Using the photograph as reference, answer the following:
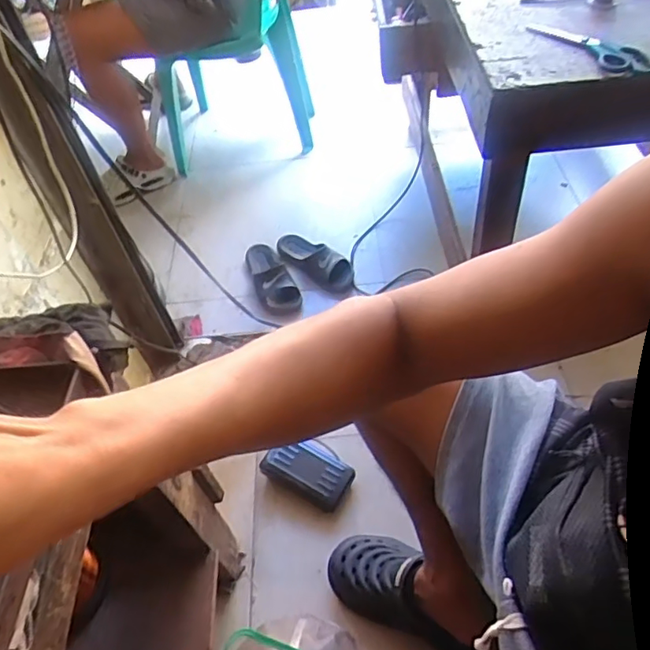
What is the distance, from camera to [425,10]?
1.371 m

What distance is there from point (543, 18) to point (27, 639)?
1.087 m

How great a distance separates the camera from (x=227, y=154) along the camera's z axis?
7.347 ft

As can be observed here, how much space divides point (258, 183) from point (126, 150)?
46.2 cm

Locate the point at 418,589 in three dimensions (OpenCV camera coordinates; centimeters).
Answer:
(12.7, 35.7, 74.1)

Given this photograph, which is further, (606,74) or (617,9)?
(617,9)

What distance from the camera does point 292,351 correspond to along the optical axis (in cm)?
33.6

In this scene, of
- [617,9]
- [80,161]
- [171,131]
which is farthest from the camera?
[171,131]

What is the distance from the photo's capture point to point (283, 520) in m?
0.938

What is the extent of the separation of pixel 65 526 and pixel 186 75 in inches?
82.78

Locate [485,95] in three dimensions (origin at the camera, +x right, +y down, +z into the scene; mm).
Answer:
(253, -360, 851)

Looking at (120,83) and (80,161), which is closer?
(80,161)

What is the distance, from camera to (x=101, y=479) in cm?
24.8

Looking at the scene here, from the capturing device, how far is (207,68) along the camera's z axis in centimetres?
206.6

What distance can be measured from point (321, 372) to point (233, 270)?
49.16 inches

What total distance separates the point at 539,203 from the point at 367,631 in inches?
52.50

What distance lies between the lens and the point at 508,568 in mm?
498

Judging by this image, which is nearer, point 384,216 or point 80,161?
point 80,161

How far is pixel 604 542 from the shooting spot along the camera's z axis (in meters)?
0.426

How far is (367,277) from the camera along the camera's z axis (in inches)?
59.42

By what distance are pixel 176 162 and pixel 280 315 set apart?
0.810 metres

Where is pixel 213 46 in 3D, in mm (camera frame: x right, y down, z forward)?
(-321, -807, 1576)

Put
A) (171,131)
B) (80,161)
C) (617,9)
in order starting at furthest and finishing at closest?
(171,131) > (617,9) > (80,161)
